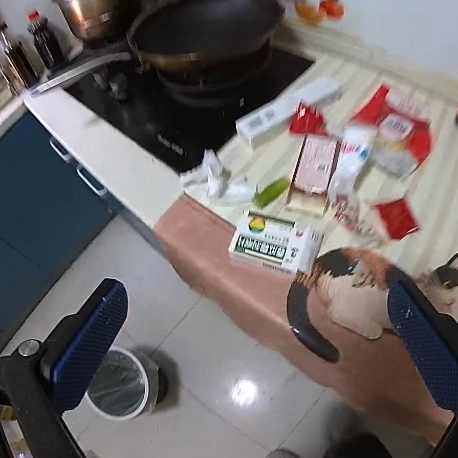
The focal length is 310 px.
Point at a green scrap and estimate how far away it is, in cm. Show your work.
Position in the image: (273, 192)
Edges: (252, 206), (290, 180)
Span in pixels = √((290 - 252)² + (206 - 180)²) = 46 px
Real span ≈ 7.0 cm
Depth = focal length · real span / span in pixels = 310 · 7.0 / 46 = 47.2 cm
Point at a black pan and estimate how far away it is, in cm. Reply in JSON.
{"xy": [203, 28], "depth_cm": 62.7}
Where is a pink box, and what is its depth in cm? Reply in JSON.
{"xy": [313, 169], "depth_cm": 47.5}
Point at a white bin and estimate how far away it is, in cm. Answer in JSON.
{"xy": [119, 384], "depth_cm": 87.7}
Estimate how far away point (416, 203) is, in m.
0.446
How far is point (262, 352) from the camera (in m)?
1.013
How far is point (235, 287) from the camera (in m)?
0.398
